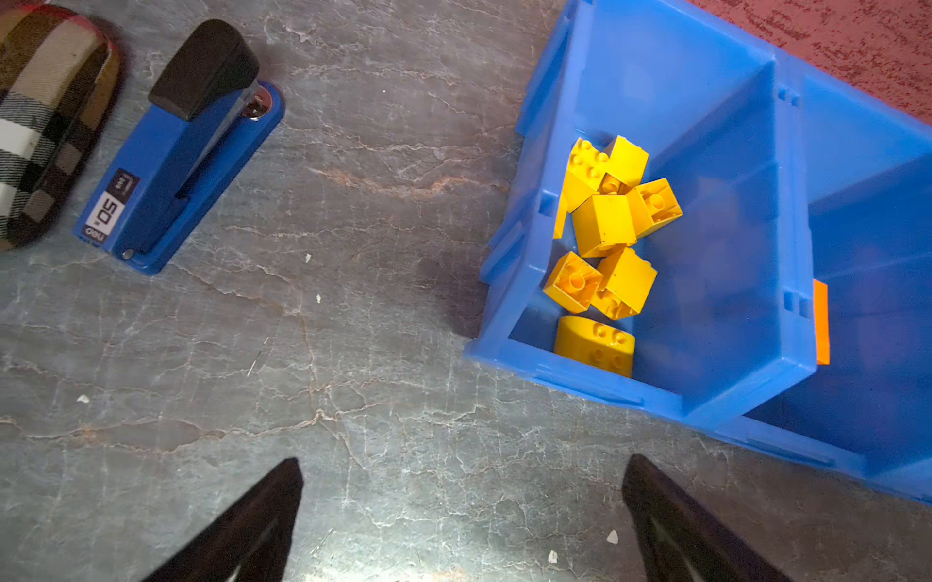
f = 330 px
Straight-line range from the fingertips to the blue stapler seen at (176, 151): 9.1 inches.
